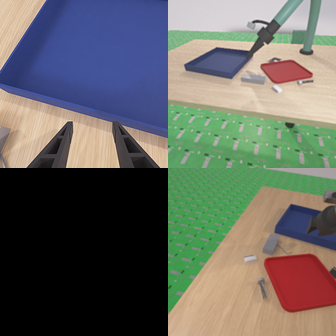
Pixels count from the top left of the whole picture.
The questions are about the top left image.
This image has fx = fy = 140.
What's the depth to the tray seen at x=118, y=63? I'd say 8.8 inches.
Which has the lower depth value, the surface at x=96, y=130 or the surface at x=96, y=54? Going with the surface at x=96, y=130.
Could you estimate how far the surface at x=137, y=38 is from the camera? Roughly 9.5 inches from the viewpoint.
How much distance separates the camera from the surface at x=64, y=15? Around 11.4 inches.
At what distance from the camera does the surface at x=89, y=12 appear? I'd say 11.2 inches.
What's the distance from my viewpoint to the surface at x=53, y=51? Estimated at 10.0 inches.
